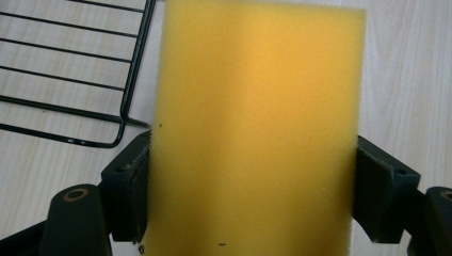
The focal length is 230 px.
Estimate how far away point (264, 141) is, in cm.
7.1
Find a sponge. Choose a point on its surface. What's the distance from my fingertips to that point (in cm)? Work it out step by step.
Where the fingertips would meet: at (245, 143), depth ≈ 11.4 cm
Sponge: at (256, 132), depth ≈ 7.1 cm
Ahead = object depth - fingertip depth = 7.1 - 11.4 = -4.3 cm
Right of the fingertips ≈ 0.0 cm
Down from the fingertips ≈ -0.6 cm
Straight-line distance = √(ahead² + right² + down²) = √((-4.3)² + 0.0² + (-0.6)²) = 4.3 cm
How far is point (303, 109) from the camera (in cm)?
7.1
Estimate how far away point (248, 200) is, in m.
0.07
